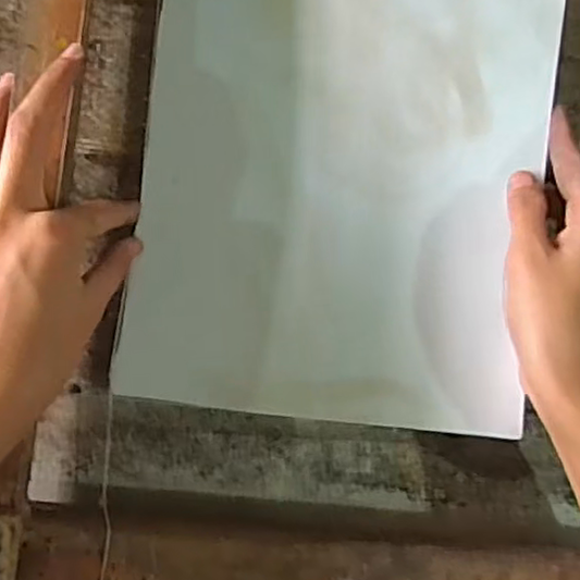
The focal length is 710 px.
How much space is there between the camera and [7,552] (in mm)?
281

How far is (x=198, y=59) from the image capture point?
36.5 centimetres

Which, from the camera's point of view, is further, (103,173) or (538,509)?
(538,509)

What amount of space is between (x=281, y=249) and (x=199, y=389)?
82 millimetres

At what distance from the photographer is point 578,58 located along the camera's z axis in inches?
17.08

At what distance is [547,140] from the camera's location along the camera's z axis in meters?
0.39

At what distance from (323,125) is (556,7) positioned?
0.14 m

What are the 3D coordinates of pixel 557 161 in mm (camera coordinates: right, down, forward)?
(133, -65, 375)

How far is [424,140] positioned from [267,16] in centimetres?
10.5

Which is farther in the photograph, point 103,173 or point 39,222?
point 103,173

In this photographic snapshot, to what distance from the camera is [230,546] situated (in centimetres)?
31.6

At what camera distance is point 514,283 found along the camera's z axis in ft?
1.15

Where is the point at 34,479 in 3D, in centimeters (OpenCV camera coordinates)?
(-12.6, 9.3, 33.9)

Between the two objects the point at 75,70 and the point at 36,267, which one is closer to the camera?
the point at 36,267

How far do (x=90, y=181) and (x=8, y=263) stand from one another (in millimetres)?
98

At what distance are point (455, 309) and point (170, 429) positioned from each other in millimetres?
159

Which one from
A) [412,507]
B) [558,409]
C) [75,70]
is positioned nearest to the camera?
[75,70]

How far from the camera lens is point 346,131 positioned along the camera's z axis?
378 mm

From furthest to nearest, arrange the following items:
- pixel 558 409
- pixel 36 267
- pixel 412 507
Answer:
pixel 412 507 > pixel 558 409 > pixel 36 267

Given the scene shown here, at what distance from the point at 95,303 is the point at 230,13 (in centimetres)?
16.9

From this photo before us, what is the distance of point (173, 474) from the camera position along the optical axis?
360 mm

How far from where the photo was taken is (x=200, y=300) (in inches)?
13.97

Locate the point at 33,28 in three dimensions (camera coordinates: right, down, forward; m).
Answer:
(-0.116, -0.118, 0.312)
